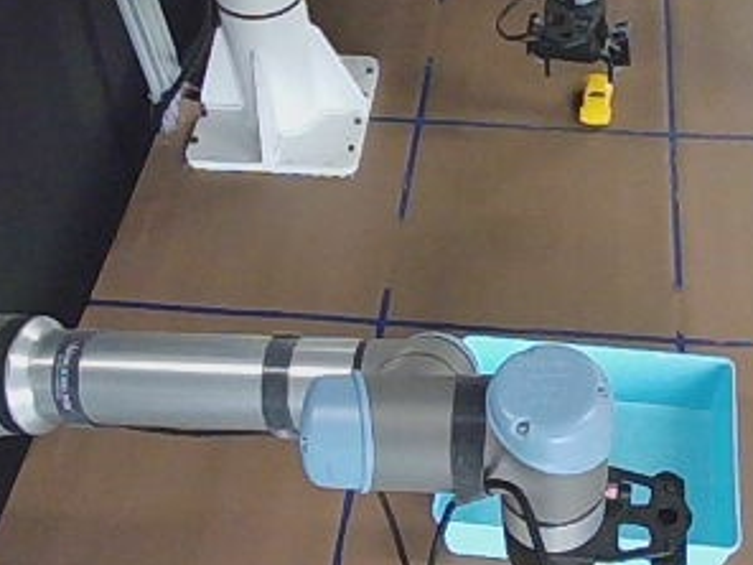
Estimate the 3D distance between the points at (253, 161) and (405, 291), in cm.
34.5
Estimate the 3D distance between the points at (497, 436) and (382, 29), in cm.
124.3
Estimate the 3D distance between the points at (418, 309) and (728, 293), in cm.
42.3
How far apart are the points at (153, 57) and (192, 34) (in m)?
0.065
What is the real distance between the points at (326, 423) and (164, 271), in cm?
82.8
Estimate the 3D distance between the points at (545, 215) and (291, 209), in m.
0.371
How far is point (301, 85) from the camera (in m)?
1.394
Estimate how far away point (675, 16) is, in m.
1.639
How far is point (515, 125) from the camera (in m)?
1.474
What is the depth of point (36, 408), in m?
0.725
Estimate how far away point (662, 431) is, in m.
1.154
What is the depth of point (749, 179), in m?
1.411
